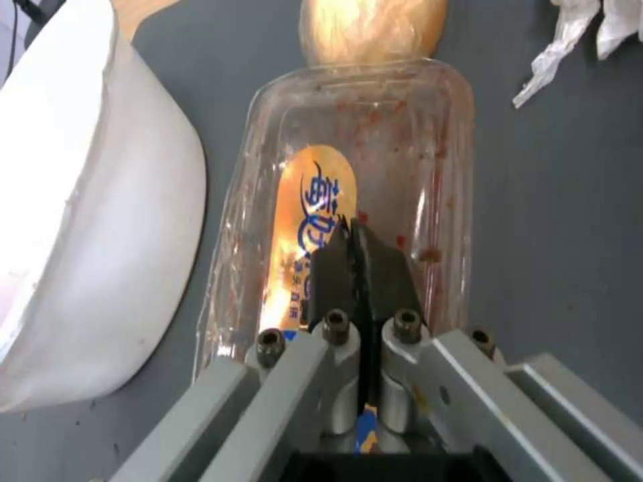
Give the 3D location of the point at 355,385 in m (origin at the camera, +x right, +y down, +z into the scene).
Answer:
(0.009, 0.030, 0.089)

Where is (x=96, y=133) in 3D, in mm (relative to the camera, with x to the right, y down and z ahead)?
(-111, -39, 158)

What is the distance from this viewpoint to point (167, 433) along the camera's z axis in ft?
0.201

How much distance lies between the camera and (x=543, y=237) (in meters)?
0.132

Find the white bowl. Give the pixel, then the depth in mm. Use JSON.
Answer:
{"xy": [87, 221], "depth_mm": 158}

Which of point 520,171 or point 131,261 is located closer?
point 520,171

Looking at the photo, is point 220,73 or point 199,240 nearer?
point 199,240

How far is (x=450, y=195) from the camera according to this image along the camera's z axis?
147mm

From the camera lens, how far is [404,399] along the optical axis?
0.087 meters

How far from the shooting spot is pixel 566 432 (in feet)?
0.209

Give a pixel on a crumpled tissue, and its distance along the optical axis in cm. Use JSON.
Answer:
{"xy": [575, 33], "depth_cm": 13.7}

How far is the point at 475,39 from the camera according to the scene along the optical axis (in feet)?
0.563

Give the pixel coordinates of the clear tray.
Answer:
(355, 174)

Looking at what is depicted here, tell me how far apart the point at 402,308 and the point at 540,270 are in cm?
7.3

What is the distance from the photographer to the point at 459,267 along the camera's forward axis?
14.2cm

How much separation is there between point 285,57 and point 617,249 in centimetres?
21.7

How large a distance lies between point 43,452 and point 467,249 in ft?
1.178

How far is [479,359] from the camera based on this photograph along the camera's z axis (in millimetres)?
72

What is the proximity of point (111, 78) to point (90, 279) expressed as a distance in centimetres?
8.0

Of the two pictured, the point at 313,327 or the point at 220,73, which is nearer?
the point at 313,327

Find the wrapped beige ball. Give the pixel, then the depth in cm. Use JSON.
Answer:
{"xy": [371, 27], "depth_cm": 15.9}
